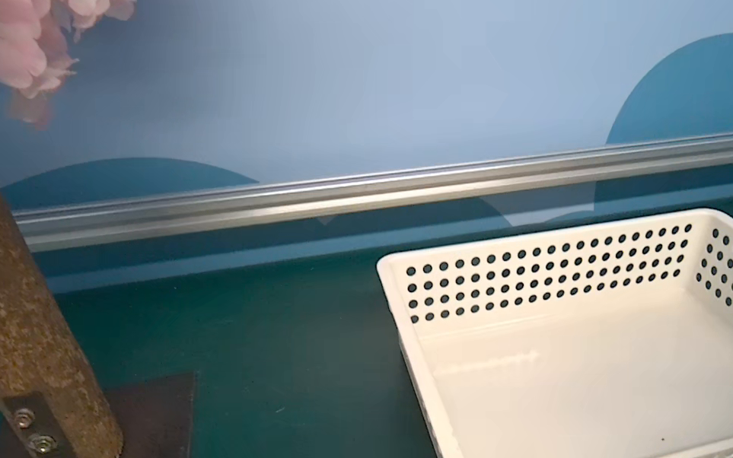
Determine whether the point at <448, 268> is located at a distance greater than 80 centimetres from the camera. No.
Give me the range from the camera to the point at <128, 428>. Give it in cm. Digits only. 39.1
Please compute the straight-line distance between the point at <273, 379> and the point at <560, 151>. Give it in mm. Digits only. 426
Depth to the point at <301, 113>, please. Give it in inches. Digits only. 23.0
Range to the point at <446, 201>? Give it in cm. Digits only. 62.6
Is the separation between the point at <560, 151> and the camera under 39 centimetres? No.
